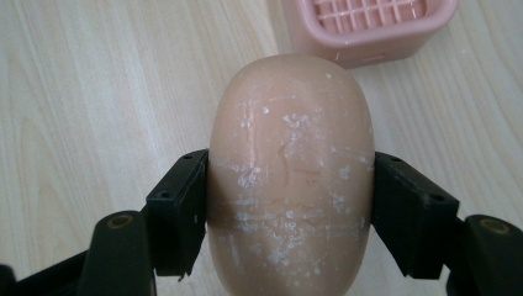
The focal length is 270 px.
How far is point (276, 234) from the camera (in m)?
0.071
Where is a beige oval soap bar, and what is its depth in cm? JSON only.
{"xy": [291, 154], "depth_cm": 7.1}
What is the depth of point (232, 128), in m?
0.077
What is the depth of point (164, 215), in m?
0.065
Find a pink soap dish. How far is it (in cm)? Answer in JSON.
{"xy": [358, 33], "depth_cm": 13.7}
